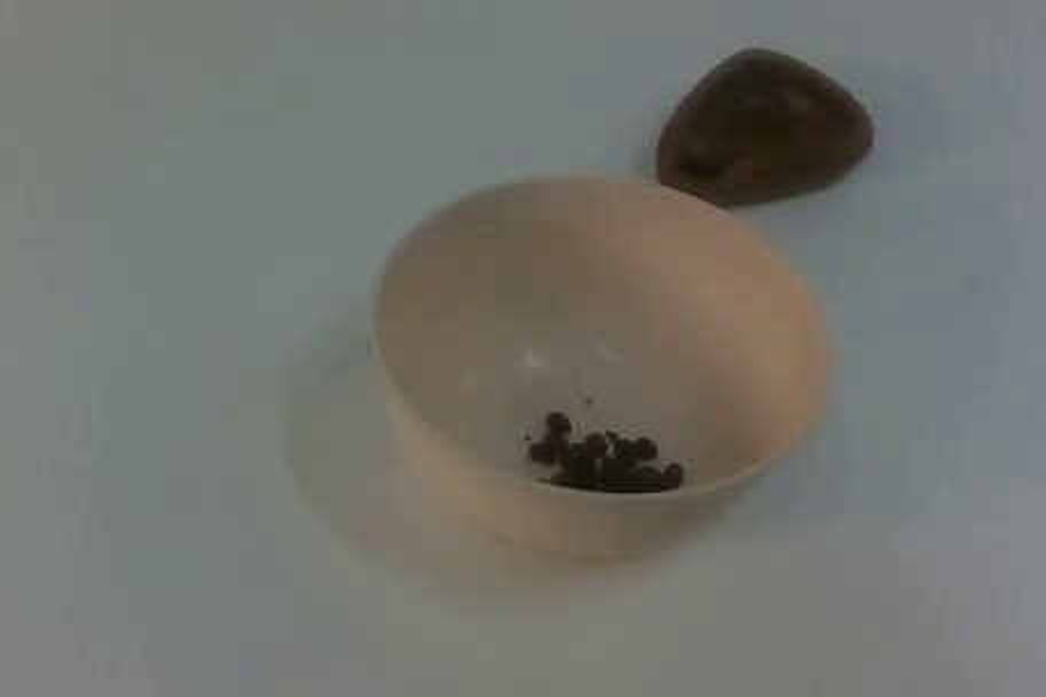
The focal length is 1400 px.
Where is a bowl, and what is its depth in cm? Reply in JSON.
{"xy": [620, 306], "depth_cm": 51.9}
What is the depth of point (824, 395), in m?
0.432
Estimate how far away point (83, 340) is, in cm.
53.9
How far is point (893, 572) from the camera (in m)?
0.477
